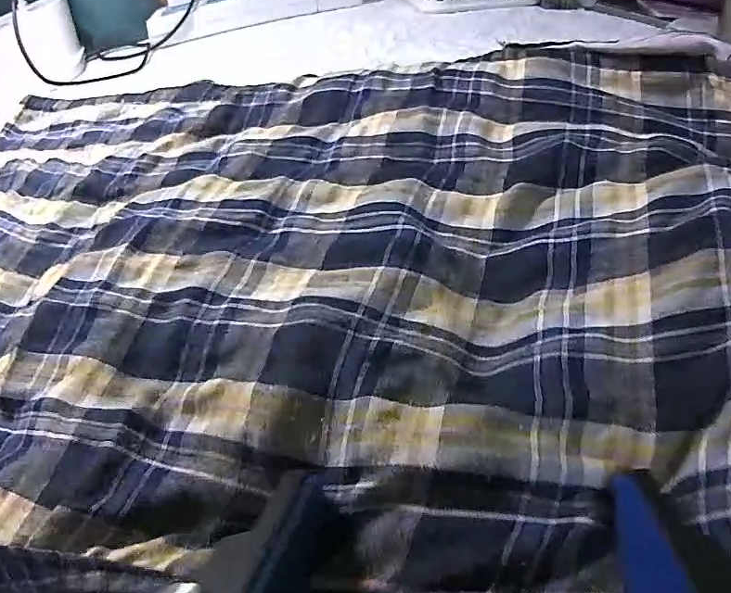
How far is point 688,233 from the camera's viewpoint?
0.132 metres

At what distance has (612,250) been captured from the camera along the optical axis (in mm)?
141

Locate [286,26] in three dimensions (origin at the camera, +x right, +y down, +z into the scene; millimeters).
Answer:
(-72, -219, 428)

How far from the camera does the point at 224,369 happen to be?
0.138 metres

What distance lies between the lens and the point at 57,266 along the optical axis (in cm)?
18.6

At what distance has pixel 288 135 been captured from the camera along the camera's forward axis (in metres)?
0.222

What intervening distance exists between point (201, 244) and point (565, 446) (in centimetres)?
12.4

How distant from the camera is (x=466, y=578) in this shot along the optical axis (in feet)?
0.324

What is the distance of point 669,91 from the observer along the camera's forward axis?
0.627 ft

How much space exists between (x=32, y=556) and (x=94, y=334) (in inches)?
2.70

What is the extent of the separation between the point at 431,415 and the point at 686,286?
6.9 cm

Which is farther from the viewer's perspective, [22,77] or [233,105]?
[22,77]

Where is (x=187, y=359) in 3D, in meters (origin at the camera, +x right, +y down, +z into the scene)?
(-0.047, 0.015, 0.144)

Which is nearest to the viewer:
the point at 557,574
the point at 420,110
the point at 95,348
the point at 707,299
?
the point at 557,574

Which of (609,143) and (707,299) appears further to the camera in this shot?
(609,143)

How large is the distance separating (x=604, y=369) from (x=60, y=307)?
0.525 ft

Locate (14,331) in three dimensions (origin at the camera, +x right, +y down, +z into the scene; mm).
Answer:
(-119, 9, 166)

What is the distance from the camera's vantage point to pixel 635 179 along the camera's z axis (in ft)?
0.523

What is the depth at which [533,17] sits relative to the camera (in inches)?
14.95

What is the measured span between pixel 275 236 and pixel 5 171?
21.2 centimetres

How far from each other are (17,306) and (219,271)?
84 millimetres

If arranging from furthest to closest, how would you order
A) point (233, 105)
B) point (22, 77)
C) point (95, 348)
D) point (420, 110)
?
point (22, 77) → point (233, 105) → point (420, 110) → point (95, 348)
